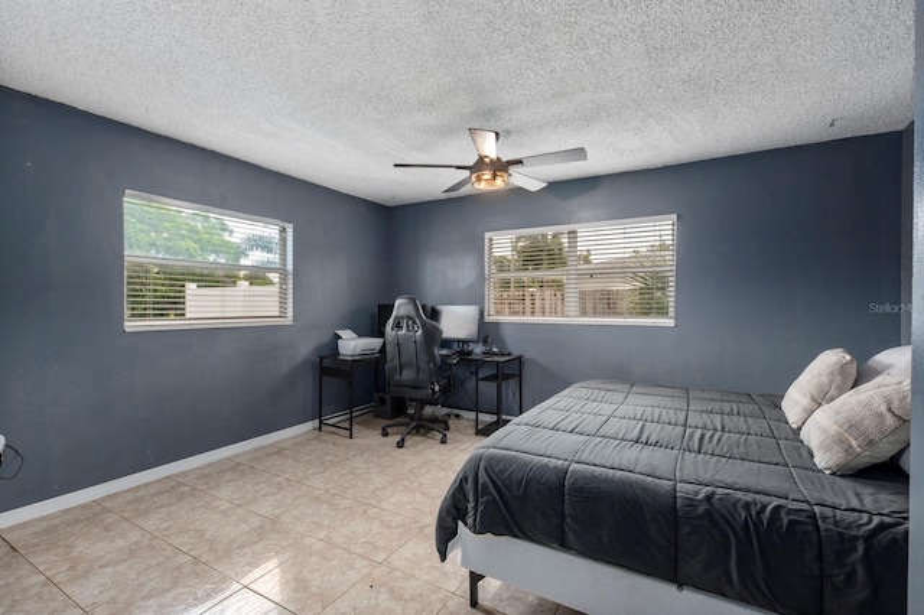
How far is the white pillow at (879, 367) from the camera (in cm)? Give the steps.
Endpoints: (857, 371), (911, 362)
Actual size ≈ 25.4 cm
Size in the image = √((911 - 857)² + (371 - 362)²) = 55 px
Focal length ≈ 420 px
Depth = focal length · actual size / size in the image = 420 · 25.4 / 55 = 194.0 cm
